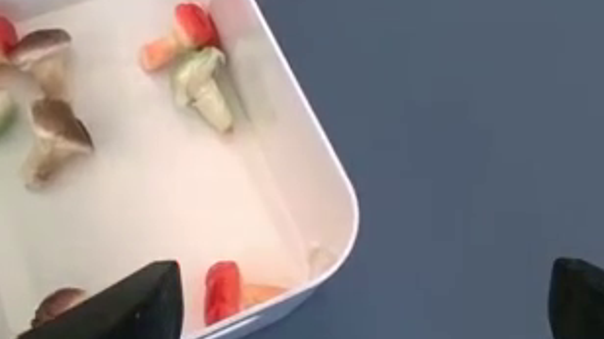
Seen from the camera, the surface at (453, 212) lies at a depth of 28.2 centimetres.
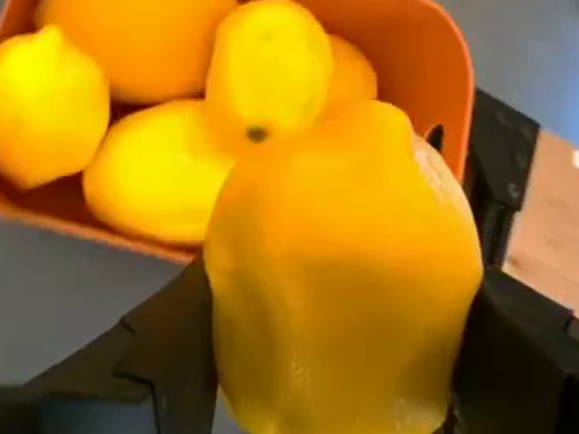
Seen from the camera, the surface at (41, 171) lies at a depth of 18.8 centimetres.
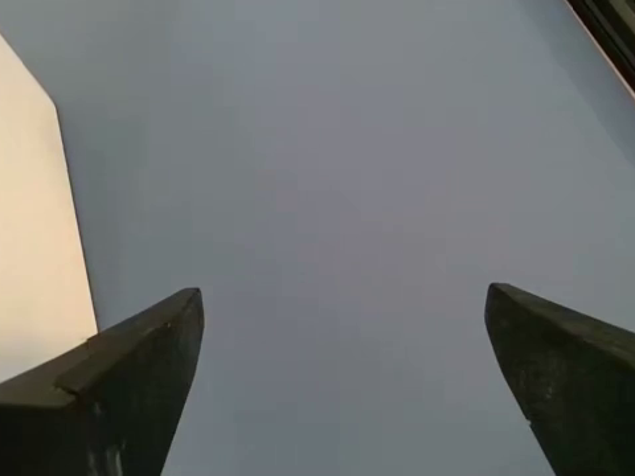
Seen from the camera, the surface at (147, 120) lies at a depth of 24.1 centimetres.
